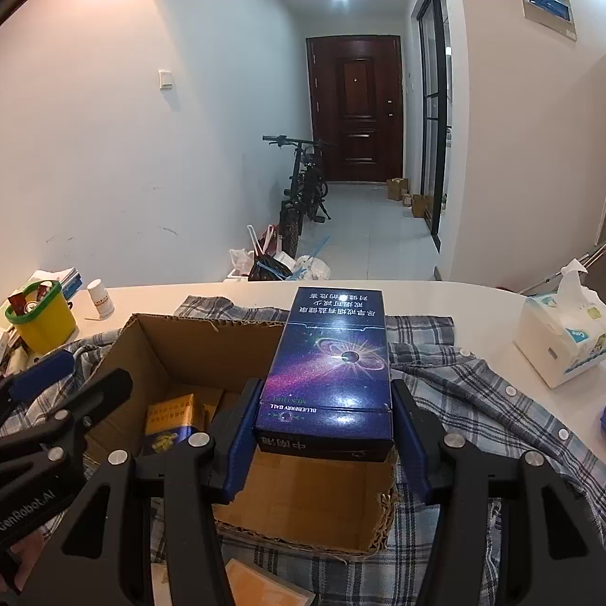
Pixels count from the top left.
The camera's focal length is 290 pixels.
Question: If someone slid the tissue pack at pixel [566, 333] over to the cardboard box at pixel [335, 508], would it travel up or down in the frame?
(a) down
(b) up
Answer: a

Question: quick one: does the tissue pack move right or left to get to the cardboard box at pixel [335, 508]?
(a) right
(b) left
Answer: b

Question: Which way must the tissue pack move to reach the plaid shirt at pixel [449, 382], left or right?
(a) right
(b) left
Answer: b

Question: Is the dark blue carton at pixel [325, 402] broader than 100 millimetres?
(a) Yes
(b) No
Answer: b

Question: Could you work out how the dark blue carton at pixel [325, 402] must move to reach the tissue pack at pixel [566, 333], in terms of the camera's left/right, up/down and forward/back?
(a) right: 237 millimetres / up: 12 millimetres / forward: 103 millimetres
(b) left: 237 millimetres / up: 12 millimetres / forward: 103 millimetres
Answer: a

